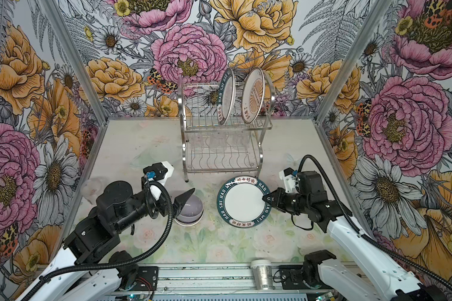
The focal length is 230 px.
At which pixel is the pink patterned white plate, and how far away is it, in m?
(251, 103), 0.858 m
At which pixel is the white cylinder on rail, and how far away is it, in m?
(262, 274), 0.722 m
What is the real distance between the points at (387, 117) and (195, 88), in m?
0.796
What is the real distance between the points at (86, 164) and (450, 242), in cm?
134.6
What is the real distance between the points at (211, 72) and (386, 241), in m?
0.972
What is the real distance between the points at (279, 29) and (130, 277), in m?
1.032
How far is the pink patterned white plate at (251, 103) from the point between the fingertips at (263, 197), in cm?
35.3
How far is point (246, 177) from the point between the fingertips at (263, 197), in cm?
10.1
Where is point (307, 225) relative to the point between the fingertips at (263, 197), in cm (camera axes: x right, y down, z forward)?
9.1, 4.5, -14.9
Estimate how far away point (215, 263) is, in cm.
78.7
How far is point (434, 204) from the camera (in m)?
0.659
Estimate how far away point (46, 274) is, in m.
0.437
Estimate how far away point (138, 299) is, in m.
0.710
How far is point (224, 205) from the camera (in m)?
0.844
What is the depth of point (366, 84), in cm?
93.9
